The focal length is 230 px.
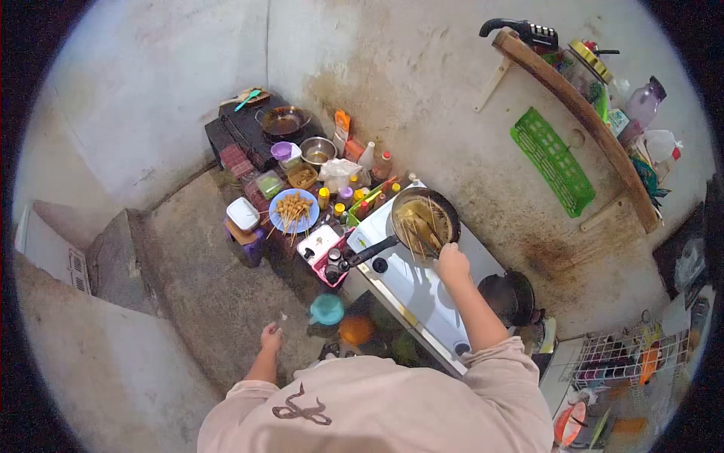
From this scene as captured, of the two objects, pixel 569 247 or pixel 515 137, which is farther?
pixel 569 247

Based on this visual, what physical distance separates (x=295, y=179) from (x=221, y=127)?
2.521 feet

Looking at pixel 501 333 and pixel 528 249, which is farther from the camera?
pixel 528 249

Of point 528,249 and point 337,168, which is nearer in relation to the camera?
point 528,249

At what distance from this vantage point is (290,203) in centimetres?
101.1

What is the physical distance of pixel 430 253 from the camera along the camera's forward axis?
2.466ft

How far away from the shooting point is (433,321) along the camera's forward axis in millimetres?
730

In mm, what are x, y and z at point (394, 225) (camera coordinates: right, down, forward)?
(90, -22, 759)

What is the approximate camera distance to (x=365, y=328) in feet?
4.181

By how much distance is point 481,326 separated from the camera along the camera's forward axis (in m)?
0.403

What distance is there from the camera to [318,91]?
3.573 feet

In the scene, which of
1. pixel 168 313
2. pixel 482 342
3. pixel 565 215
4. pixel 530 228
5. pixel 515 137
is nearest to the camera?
pixel 482 342

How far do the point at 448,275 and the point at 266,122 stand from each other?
1.232 metres

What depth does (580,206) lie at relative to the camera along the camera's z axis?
1.515 ft

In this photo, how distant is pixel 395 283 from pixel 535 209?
0.556m

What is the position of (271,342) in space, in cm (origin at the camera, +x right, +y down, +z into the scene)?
(-26.1, 29.9, 54.3)

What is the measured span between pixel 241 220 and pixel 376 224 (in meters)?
0.783

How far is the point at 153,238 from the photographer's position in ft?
4.018

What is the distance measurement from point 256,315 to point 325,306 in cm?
50.9

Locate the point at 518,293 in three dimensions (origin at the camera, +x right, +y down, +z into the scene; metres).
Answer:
(0.559, 0.227, 0.703)

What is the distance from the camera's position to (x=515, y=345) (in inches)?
13.18

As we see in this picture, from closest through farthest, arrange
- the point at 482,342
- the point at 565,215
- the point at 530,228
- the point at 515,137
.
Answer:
1. the point at 482,342
2. the point at 515,137
3. the point at 565,215
4. the point at 530,228

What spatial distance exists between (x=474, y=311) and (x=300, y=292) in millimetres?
1167
